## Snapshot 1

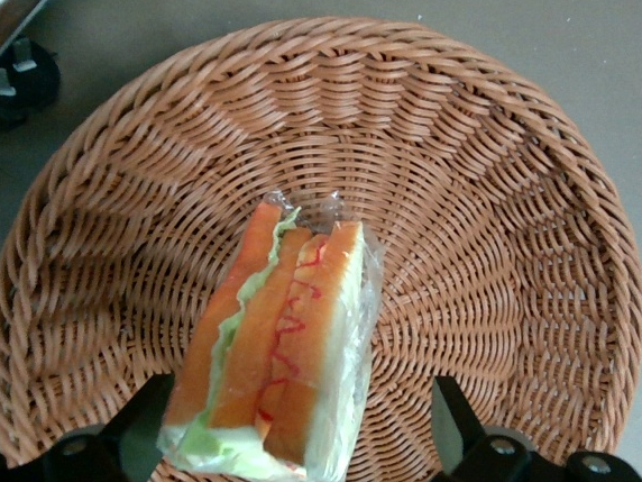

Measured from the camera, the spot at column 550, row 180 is 20cm away.
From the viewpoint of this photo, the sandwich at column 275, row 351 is 13cm away.
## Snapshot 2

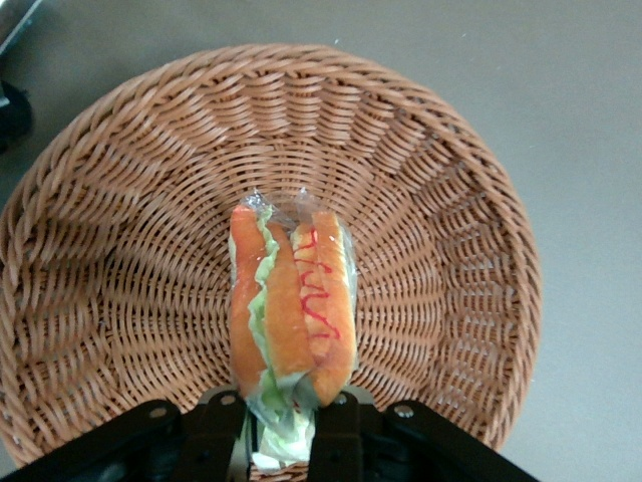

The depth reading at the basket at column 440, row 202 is 24cm.
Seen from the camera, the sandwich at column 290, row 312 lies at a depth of 12cm.
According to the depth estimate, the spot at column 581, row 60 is 28cm from the camera.
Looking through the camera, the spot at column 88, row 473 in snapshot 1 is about 10cm away.
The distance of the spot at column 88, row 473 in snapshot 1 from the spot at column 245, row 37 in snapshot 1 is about 15cm.
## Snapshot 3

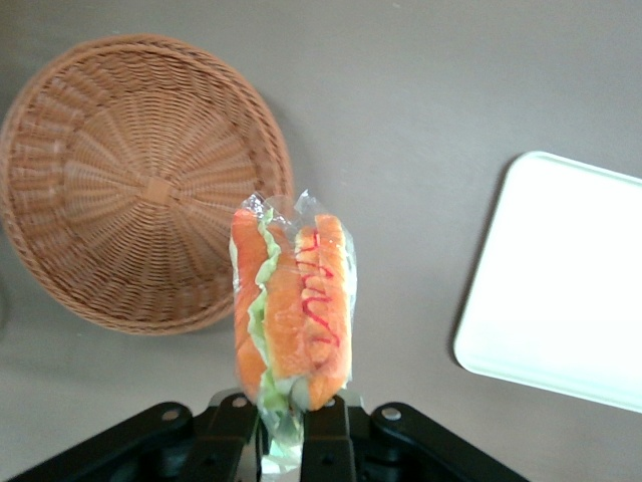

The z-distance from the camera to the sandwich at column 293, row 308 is 12cm.
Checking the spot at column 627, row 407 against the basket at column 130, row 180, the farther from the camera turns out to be the spot at column 627, row 407.
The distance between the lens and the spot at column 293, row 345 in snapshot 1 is 13cm.
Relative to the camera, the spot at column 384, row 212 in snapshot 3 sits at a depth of 44cm.
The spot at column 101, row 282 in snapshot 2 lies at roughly 22cm from the camera.
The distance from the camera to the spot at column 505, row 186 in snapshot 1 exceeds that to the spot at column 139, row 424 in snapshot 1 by 10cm.
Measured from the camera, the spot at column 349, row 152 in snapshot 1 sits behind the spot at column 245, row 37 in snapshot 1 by 5cm.
